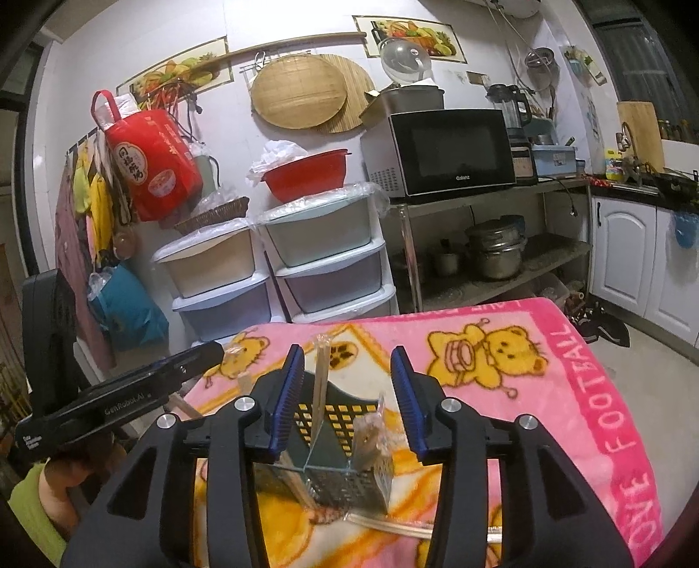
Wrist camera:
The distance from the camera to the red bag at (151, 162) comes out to 62.8 centimeters.
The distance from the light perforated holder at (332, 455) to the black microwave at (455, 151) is 81.2 centimeters.
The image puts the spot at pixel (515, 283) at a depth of 90.3 centimeters.
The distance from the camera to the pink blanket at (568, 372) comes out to 29.2 centimeters.
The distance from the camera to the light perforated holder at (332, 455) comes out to 24.6 centimeters.
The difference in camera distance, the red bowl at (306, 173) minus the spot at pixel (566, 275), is -43.8 centimeters.
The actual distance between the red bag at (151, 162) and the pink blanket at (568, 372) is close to 116.2 centimeters.
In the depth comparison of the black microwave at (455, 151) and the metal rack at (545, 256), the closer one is the black microwave.
